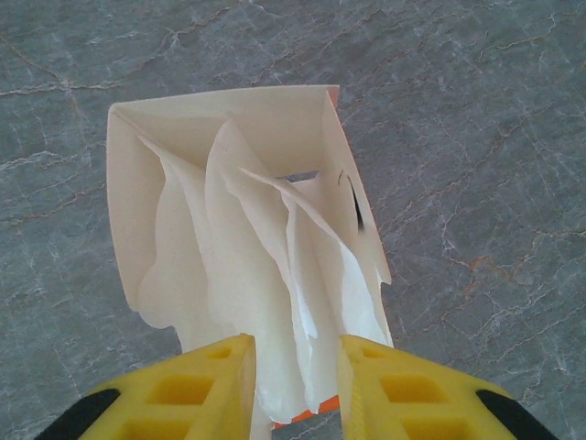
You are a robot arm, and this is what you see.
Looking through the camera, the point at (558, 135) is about 24 cm away.
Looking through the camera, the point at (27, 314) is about 19 cm away.
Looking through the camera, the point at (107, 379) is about 19 cm away.
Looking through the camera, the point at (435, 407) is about 6 cm away.
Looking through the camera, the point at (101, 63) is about 21 cm away.
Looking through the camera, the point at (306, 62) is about 23 cm away.
